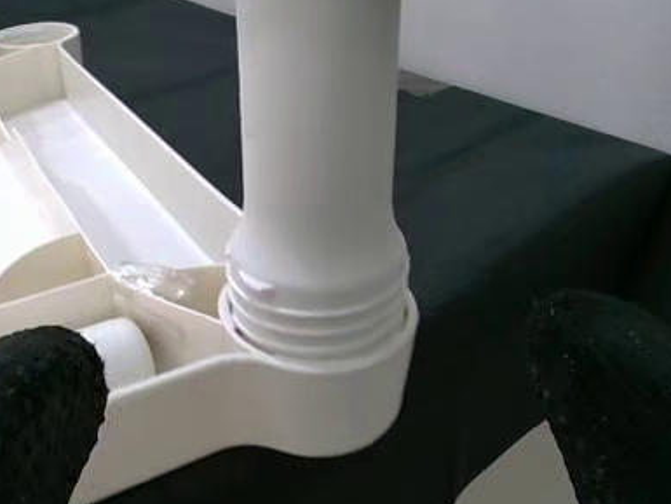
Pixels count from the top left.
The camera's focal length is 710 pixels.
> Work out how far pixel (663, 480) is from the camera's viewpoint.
Approximately 2.9 inches
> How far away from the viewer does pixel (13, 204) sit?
Approximately 12.4 inches
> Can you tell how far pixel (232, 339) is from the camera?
Approximately 7.5 inches
